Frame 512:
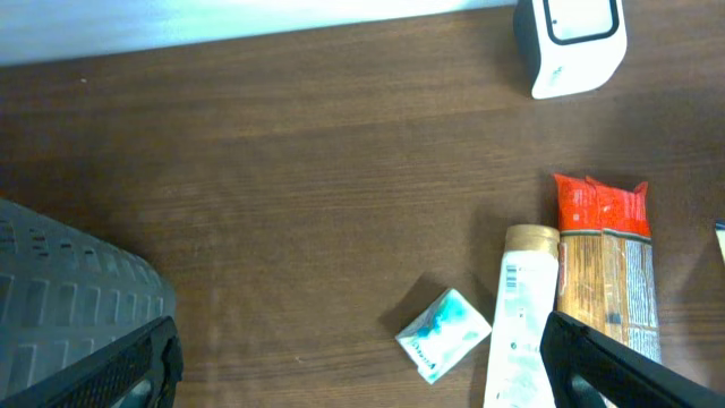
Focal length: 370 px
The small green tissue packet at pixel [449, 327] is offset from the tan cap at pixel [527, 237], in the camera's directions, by 8 centimetres to the left, 8 centimetres down and 1 centimetre back.
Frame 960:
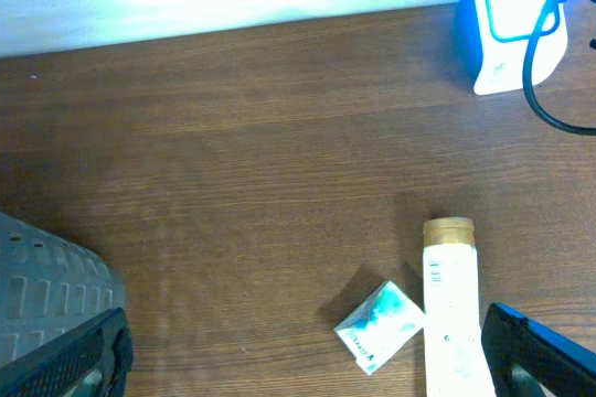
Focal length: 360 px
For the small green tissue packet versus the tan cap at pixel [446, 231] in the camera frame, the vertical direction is down.
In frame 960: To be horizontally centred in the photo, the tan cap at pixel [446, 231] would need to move left.
